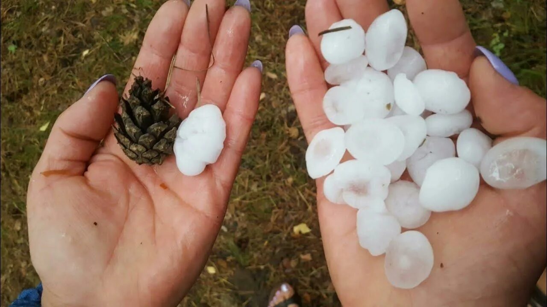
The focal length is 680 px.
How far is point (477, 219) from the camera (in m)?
0.29
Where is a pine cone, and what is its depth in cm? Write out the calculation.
Location: (145, 124)
Opposite edges: (140, 76), (150, 164)
Span in pixels = sqrt((150 - 140)^2 + (164 - 76)^2) = 89 px
Physical span: about 4.2 cm
Depth = focal length * physical span / span in pixels = 680 * 4.2 / 89 = 32.1 cm
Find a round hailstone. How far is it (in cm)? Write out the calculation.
Location: (449, 185)
Opposite edges: (420, 202), (476, 168)
Span in pixels = sqrt((476 - 420)^2 + (202 - 168)^2) = 66 px
Physical span: about 2.8 cm
Depth = focal length * physical span / span in pixels = 680 * 2.8 / 66 = 28.8 cm
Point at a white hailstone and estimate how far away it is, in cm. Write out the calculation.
Location: (199, 140)
Opposite edges: (185, 174), (214, 104)
Span in pixels = sqrt((214 - 185)^2 + (174 - 104)^2) = 76 px
Physical span: about 3.6 cm
Depth = focal length * physical span / span in pixels = 680 * 3.6 / 76 = 32.2 cm
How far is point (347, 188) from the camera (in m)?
0.31
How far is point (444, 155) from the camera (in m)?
0.31
